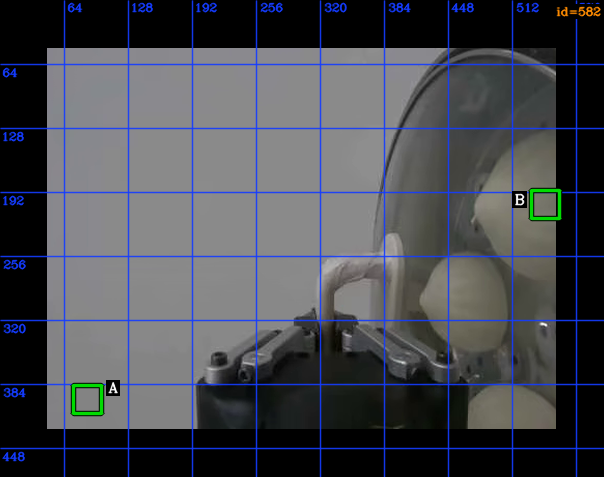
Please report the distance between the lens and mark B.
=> Around 16 cm.
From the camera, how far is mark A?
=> 52 cm or so.
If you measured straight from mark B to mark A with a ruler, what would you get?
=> 63 cm
